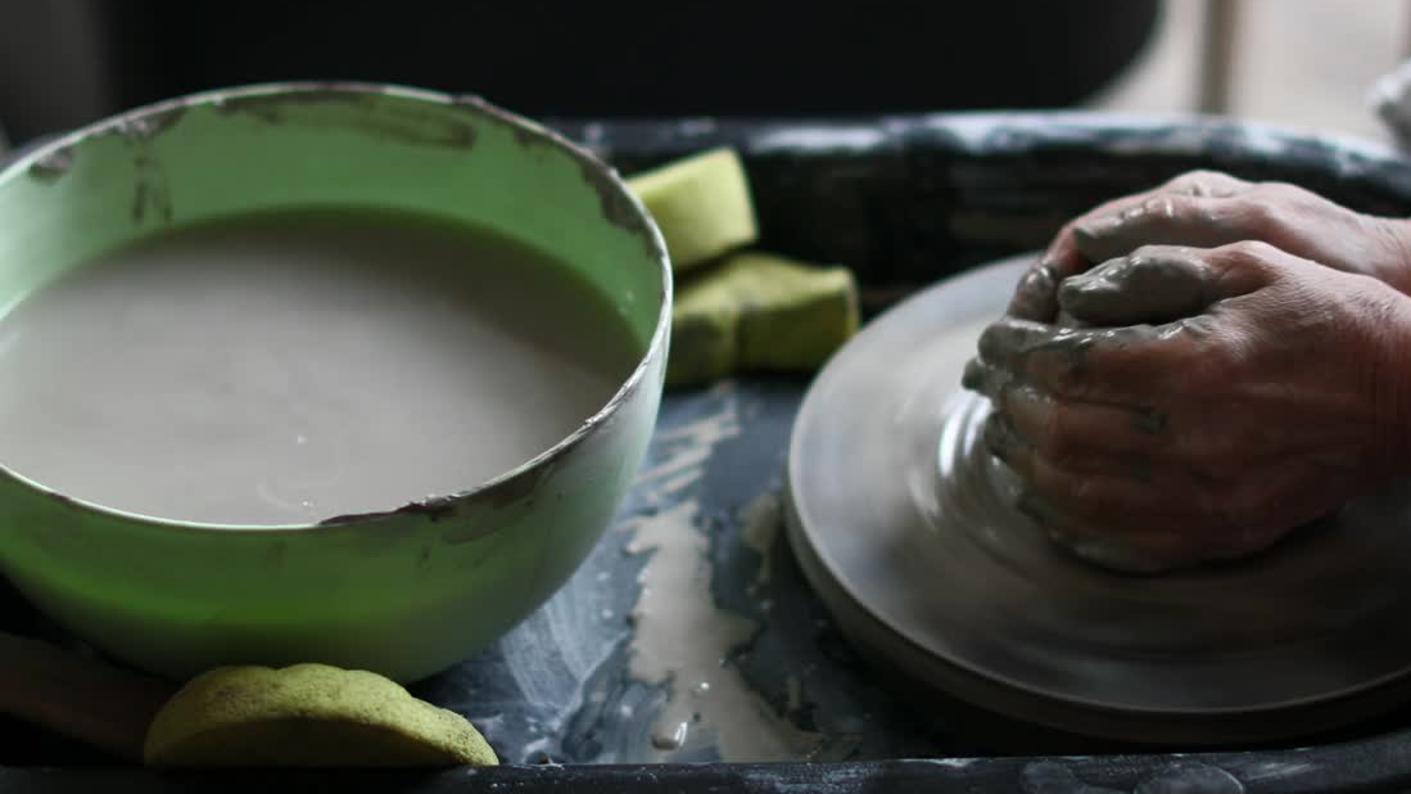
**Question:** Relative to the camera, is the small yellow sponge at column 308, row 723 nearer than the pottery wheel at column 1109, row 627?
**Answer:** yes

**Question:** I want to know how far the spot at column 374, row 215 is from the camera.
**Answer:** about 89.0 centimeters

**Question:** What depth would a depth sensor at the camera report for the spot at column 1174, row 608?
**Answer:** about 79.5 centimeters

